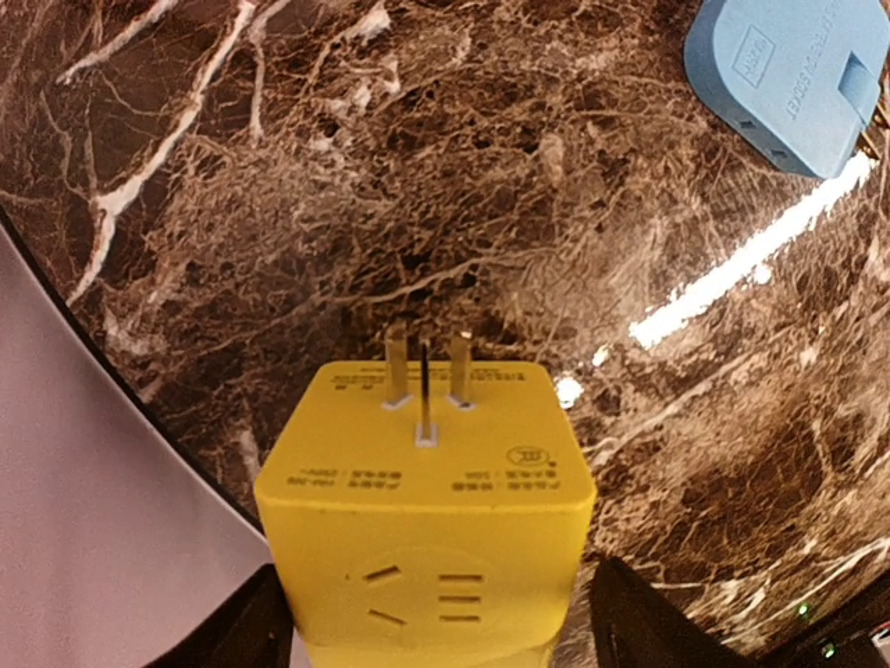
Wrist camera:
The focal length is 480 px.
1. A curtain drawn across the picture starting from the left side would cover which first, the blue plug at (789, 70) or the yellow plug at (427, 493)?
The yellow plug
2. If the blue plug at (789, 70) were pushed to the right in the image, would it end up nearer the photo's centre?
No
